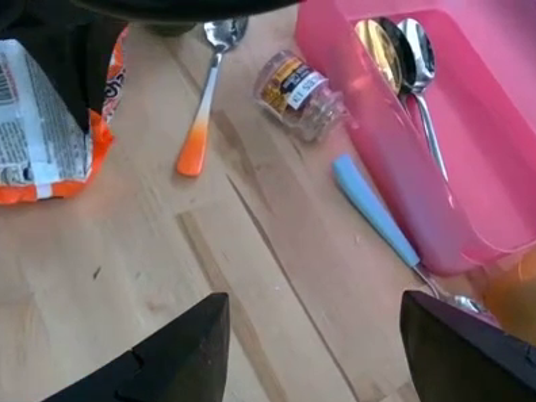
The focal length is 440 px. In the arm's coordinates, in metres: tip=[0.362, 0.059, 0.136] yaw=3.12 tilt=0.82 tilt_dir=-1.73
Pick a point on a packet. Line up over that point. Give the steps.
Packet: at (22, 154)
Where the gripper would land: (263, 390)
Offset right in the picture ≈ -0.137 m
Offset up in the picture ≈ 0.111 m
Picture right, in the arm's axes = (cos(yaw), sin(yaw)) = (cos(3.12), sin(3.12)) = (-1.000, 0.022)
Picture up, in the arm's axes = (-sin(yaw), cos(yaw)) = (-0.022, -1.000)
Move = offset right × picture right + offset up × picture up = -0.137 × (-1.000, 0.022) + 0.111 × (-0.022, -1.000) = (0.135, -0.114) m
New position = tip + move = (0.362, 0.059) + (0.135, -0.114) = (0.497, -0.055) m
Distance to move = √(0.135² + (-0.114)²) = 0.177 m
Lined up already (within 0.02 m)? 0.177 ≥ 0.02, so no
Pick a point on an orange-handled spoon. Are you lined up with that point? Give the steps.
Orange-handled spoon: at (224, 31)
Where the gripper would land: (263, 390)
Offset right in the picture ≈ -0.038 m
Offset up in the picture ≈ 0.254 m
Picture right, in the arm's axes = (cos(yaw), sin(yaw)) = (cos(3.12), sin(3.12)) = (-1.000, 0.022)
Picture up, in the arm's axes = (-sin(yaw), cos(yaw)) = (-0.022, -1.000)
Move = offset right × picture right + offset up × picture up = -0.038 × (-1.000, 0.022) + 0.254 × (-0.022, -1.000) = (0.032, -0.255) m
New position = tip + move = (0.362, 0.059) + (0.032, -0.255) = (0.394, -0.196) m
Distance to move = √(0.032² + (-0.255)²) = 0.257 m
Lined up (within 0.02 m)? 0.257 ≥ 0.02, so no
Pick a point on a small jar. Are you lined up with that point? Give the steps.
Small jar: at (295, 95)
Where the gripper would land: (263, 390)
Offset right in the picture ≈ 0.012 m
Offset up in the picture ≈ 0.178 m
Picture right, in the arm's axes = (cos(yaw), sin(yaw)) = (cos(3.12), sin(3.12)) = (-1.000, 0.022)
Picture up, in the arm's axes = (-sin(yaw), cos(yaw)) = (-0.022, -1.000)
Move = offset right × picture right + offset up × picture up = 0.012 × (-1.000, 0.022) + 0.178 × (-0.022, -1.000) = (-0.016, -0.178) m
New position = tip + move = (0.362, 0.059) + (-0.016, -0.178) = (0.346, -0.119) m
Distance to move = √((-0.016)² + (-0.178)²) = 0.179 m
Lined up (within 0.02 m)? 0.179 ≥ 0.02, so no
